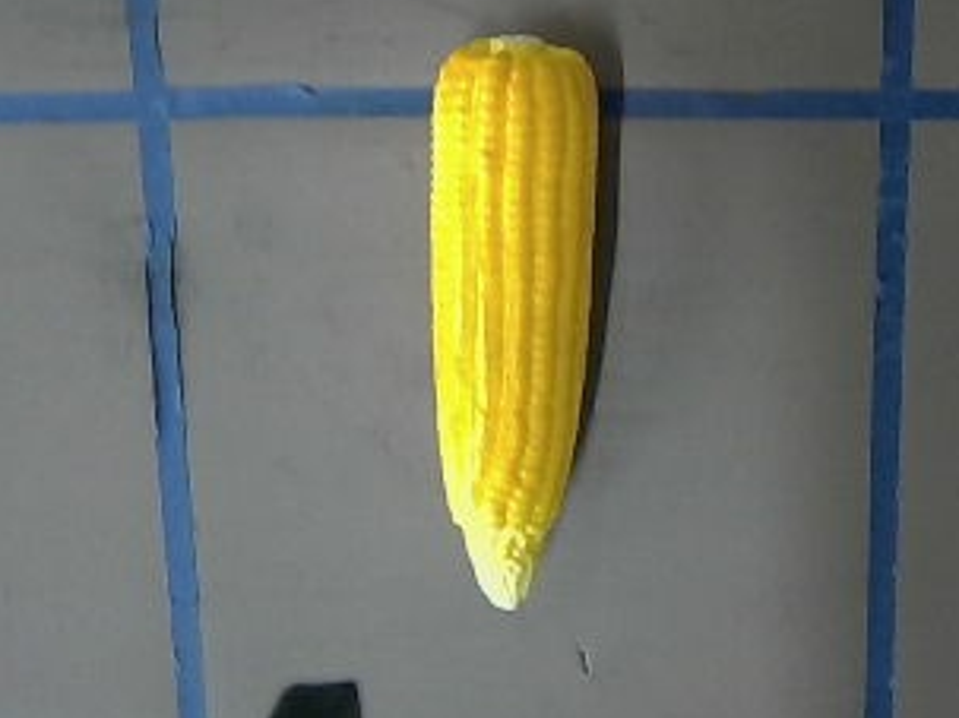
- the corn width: 0.046 meters
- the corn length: 0.182 meters
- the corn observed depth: 0.424 meters
